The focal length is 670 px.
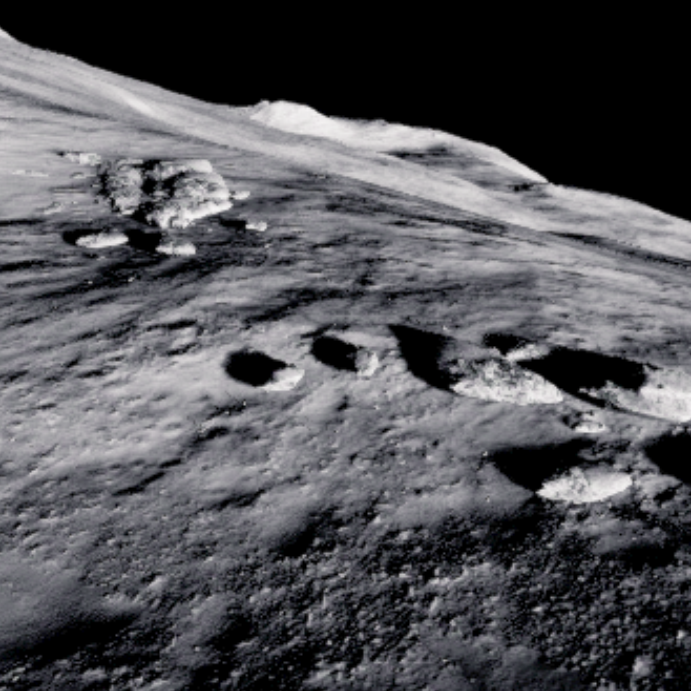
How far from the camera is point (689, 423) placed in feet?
31.5

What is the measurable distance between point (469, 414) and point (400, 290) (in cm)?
478

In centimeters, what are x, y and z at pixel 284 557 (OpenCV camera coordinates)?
(-63, 218, 668)

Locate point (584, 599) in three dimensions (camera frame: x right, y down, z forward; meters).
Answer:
(2.17, 2.36, 6.34)

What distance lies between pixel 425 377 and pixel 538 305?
4303mm

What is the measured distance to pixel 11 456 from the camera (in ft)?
26.6

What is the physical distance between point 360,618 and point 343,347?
528 centimetres

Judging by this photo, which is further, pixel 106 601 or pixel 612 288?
pixel 612 288

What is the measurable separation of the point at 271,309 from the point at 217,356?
1832mm

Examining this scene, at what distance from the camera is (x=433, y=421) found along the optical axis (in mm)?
9139

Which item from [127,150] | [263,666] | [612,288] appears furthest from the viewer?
[127,150]

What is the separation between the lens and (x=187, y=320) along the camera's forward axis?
11.1m

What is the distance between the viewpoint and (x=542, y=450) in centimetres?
857

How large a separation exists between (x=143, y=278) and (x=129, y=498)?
250 inches

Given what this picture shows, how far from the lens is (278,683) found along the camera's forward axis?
5.26 m

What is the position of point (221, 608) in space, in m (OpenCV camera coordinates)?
(-1.16, 2.46, 5.99)

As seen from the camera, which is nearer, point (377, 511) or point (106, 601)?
point (106, 601)

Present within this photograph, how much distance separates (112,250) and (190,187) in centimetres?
373

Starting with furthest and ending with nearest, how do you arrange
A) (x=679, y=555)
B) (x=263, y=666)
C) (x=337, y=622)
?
(x=679, y=555) > (x=337, y=622) > (x=263, y=666)

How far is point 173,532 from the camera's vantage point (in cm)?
696

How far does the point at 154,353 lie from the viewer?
10206 millimetres

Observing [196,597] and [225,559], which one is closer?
[196,597]

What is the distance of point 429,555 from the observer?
682 cm
